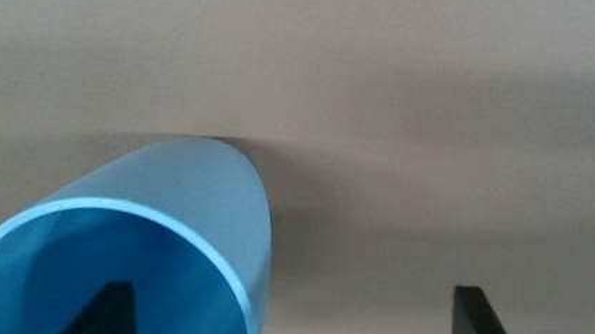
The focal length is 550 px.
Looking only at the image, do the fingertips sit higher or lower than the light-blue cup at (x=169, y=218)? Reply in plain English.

In the image, the fingertips appear lower than the light-blue cup at (x=169, y=218).

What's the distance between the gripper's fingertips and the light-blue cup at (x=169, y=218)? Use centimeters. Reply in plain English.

Right now, the light-blue cup at (x=169, y=218) is 5.2 centimetres from the gripper tips.

